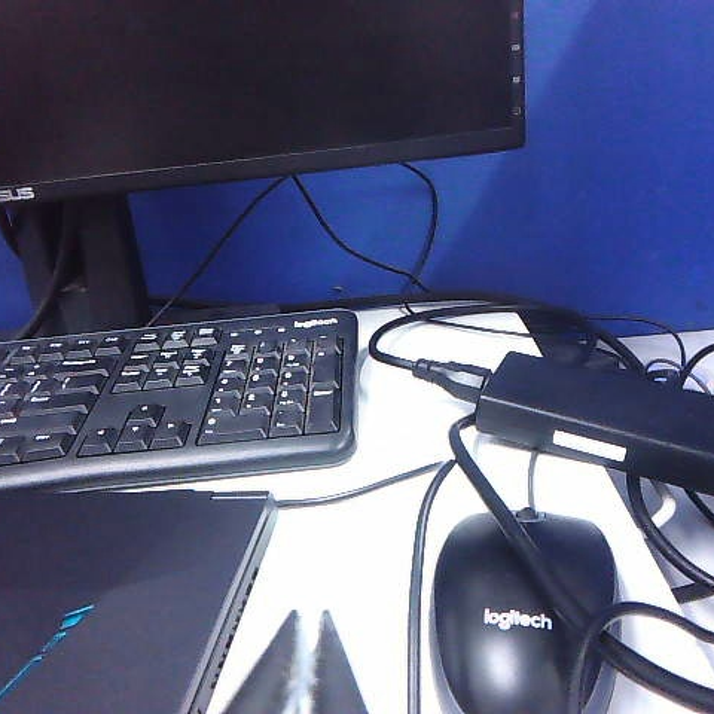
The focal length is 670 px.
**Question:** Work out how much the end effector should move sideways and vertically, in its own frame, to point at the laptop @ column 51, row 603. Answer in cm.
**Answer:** left 11 cm; down 13 cm

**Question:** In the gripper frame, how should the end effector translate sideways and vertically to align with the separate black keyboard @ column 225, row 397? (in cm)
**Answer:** left 8 cm; down 14 cm

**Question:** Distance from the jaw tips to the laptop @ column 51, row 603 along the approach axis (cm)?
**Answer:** 10 cm

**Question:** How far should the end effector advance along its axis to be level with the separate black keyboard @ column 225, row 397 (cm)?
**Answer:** 26 cm

